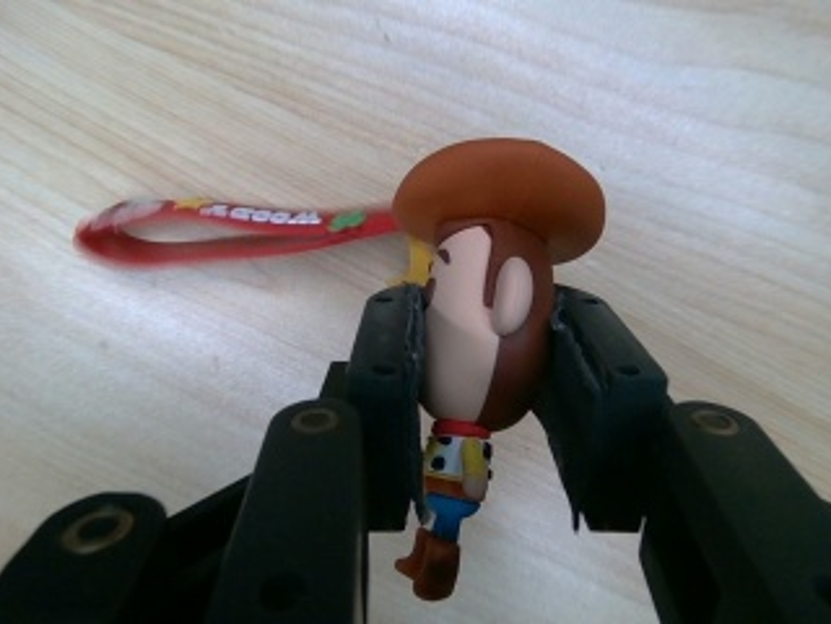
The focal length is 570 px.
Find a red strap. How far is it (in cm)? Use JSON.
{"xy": [284, 230], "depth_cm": 16.9}
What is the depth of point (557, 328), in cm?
9.4
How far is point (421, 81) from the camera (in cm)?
16.6
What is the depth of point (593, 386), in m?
0.078
